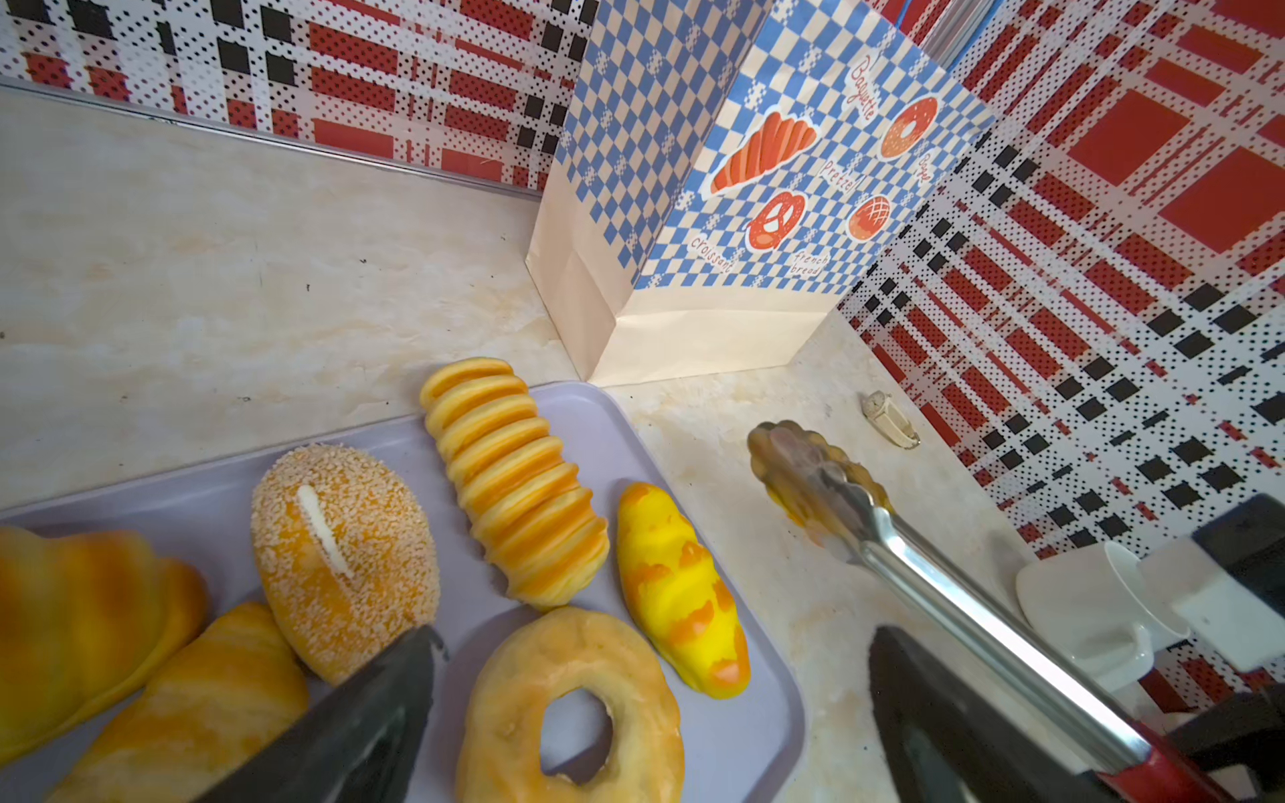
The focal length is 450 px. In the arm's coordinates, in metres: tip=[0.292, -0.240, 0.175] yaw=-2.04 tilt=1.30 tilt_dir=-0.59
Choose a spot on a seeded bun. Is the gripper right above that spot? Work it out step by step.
Seeded bun: at (343, 549)
Going straight down, the gripper lands at: (504, 777)
Error right in the image ≈ -0.083 m
Error up in the image ≈ 0.060 m
Image right, in the arm's axes = (cos(yaw), sin(yaw)) = (cos(-2.04), sin(-2.04)) = (-0.452, -0.892)
Image up, in the arm's axes = (-sin(yaw), cos(yaw)) = (0.892, -0.452)
Move = error right · image right + error up · image up = -0.083 · (-0.452, -0.892) + 0.060 · (0.892, -0.452) = (0.091, 0.047) m
Goal = tip + move = (0.292, -0.240) + (0.091, 0.047) = (0.383, -0.193) m
Distance to move = √(0.091² + 0.047²) = 0.102 m
Lined up (within 0.02 m)? 0.102 ≥ 0.02, so no
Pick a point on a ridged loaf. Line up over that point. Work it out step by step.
Ridged loaf: at (515, 480)
Going straight down, the gripper lands at: (504, 777)
Error right in the image ≈ -0.024 m (measured parallel to the ground, though from here the point appears right of the landing spot)
Error up in the image ≈ 0.119 m
Image right, in the arm's axes = (cos(yaw), sin(yaw)) = (cos(-2.04), sin(-2.04)) = (-0.452, -0.892)
Image up, in the arm's axes = (-sin(yaw), cos(yaw)) = (0.892, -0.452)
Move = error right · image right + error up · image up = -0.024 · (-0.452, -0.892) + 0.119 · (0.892, -0.452) = (0.117, -0.032) m
Goal = tip + move = (0.292, -0.240) + (0.117, -0.032) = (0.409, -0.272) m
Distance to move = √(0.117² + (-0.032)²) = 0.121 m
Already lined up (within 0.02 m)? 0.121 ≥ 0.02, so no
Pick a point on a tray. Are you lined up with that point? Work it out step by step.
Tray: at (174, 500)
Going straight down, the gripper lands at: (504, 777)
Error right in the image ≈ -0.166 m
Error up in the image ≈ 0.089 m
Image right, in the arm's axes = (cos(yaw), sin(yaw)) = (cos(-2.04), sin(-2.04)) = (-0.452, -0.892)
Image up, in the arm's axes = (-sin(yaw), cos(yaw)) = (0.892, -0.452)
Move = error right · image right + error up · image up = -0.166 · (-0.452, -0.892) + 0.089 · (0.892, -0.452) = (0.154, 0.108) m
Goal = tip + move = (0.292, -0.240) + (0.154, 0.108) = (0.446, -0.132) m
Distance to move = √(0.154² + 0.108²) = 0.188 m
Lined up (within 0.02 m)? 0.188 ≥ 0.02, so no
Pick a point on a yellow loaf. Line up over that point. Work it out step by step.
Yellow loaf: at (678, 591)
Going straight down, the gripper lands at: (504, 777)
Error right in the image ≈ 0.077 m
Error up in the image ≈ 0.080 m
Image right, in the arm's axes = (cos(yaw), sin(yaw)) = (cos(-2.04), sin(-2.04)) = (-0.452, -0.892)
Image up, in the arm's axes = (-sin(yaw), cos(yaw)) = (0.892, -0.452)
Move = error right · image right + error up · image up = 0.077 · (-0.452, -0.892) + 0.080 · (0.892, -0.452) = (0.037, -0.105) m
Goal = tip + move = (0.292, -0.240) + (0.037, -0.105) = (0.329, -0.345) m
Distance to move = √(0.037² + (-0.105)²) = 0.111 m
Already lined up (within 0.02 m)? 0.111 ≥ 0.02, so no
